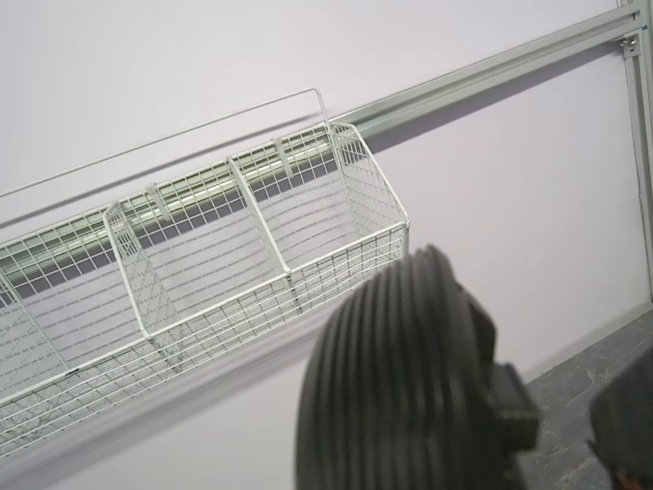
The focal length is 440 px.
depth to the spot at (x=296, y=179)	51 cm.
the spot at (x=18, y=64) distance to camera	45 cm.
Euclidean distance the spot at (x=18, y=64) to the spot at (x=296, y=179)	25 cm.
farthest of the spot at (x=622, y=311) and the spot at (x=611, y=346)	The spot at (x=622, y=311).
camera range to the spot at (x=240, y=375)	54 cm.
